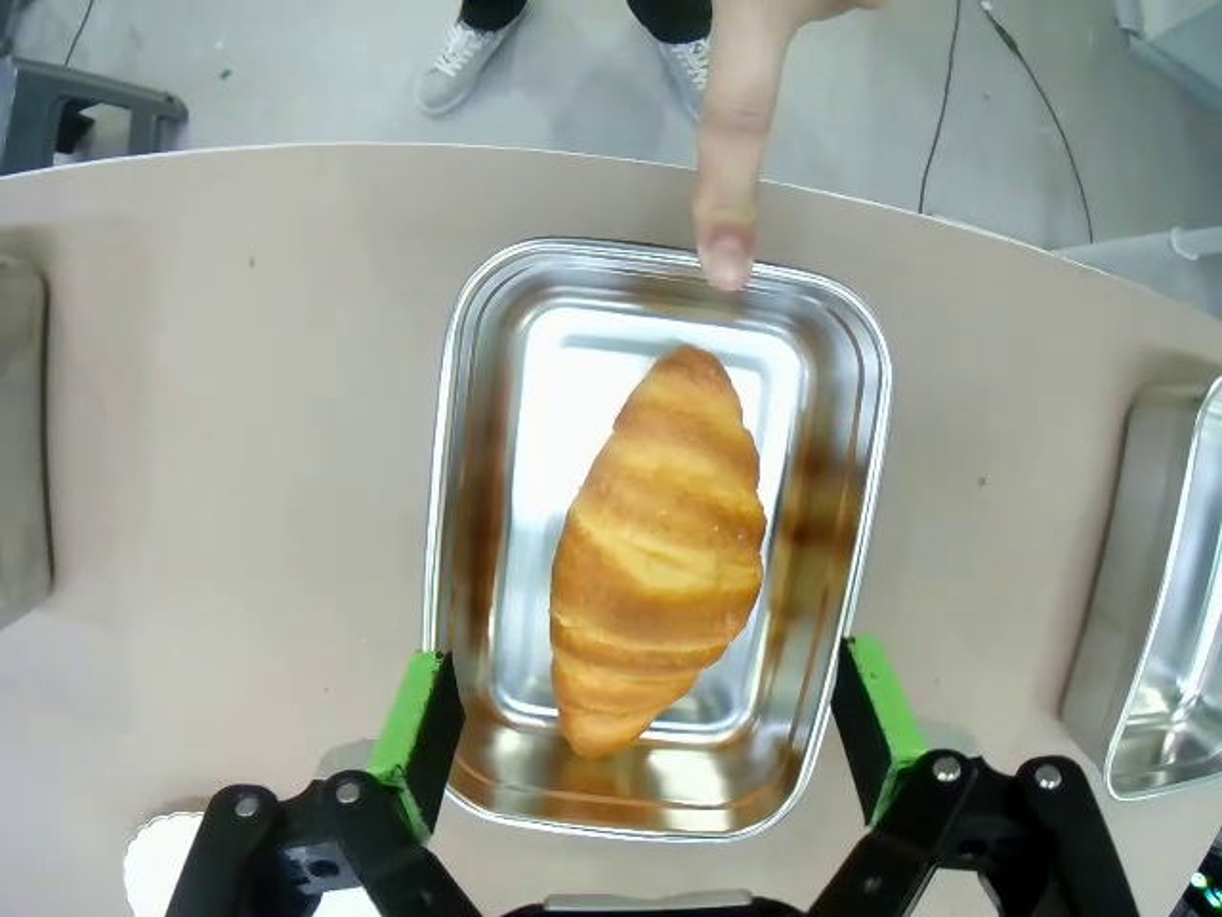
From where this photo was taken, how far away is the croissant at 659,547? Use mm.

That's 204 mm.

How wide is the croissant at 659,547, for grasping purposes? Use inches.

About 2.6 in.

